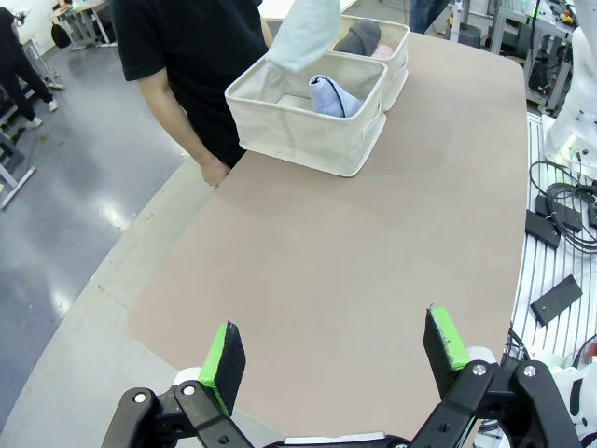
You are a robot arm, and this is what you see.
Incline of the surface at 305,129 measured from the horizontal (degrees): 89 deg
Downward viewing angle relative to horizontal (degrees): 56 deg
